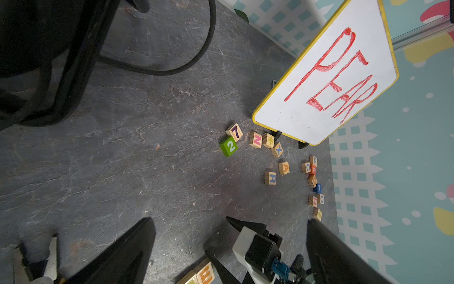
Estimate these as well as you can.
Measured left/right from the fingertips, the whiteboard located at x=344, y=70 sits 25.0 cm to the right.
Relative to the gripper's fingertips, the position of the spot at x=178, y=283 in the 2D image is lower.
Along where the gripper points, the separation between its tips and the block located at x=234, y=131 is 24.8 cm.
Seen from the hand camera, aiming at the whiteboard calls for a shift up.
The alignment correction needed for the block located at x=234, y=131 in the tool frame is 1.2 cm to the right and 5.5 cm down.
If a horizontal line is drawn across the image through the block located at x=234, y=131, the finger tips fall below it.
